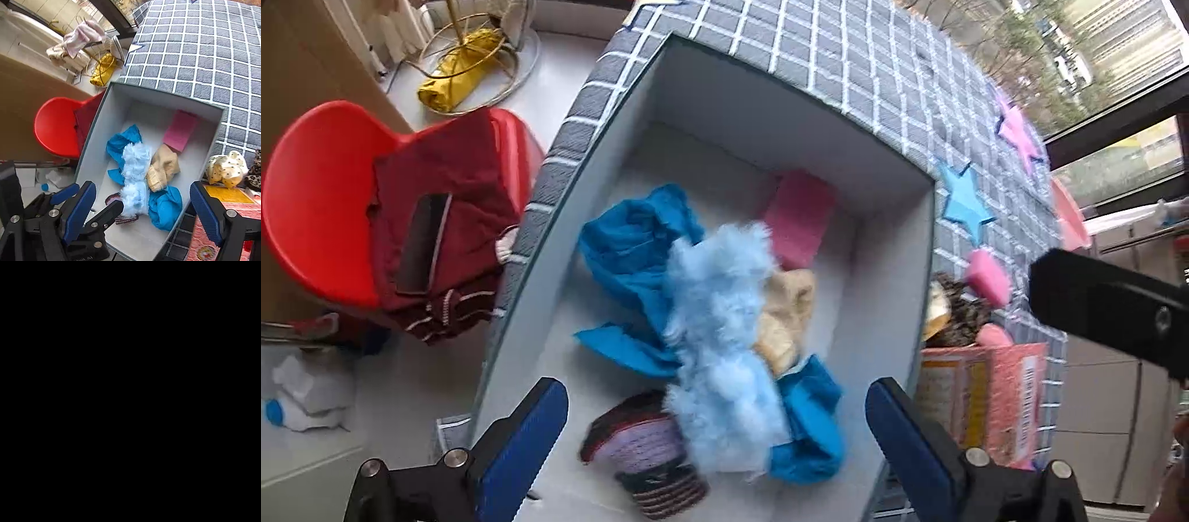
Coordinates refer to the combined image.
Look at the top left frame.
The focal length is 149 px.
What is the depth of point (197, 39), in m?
0.29
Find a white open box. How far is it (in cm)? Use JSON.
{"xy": [100, 138], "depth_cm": 29.3}
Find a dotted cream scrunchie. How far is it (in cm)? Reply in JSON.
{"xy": [228, 169], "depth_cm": 19.2}
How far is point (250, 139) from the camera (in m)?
0.24
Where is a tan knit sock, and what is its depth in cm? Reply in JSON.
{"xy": [163, 169], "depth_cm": 25.3}
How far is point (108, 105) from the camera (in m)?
0.28
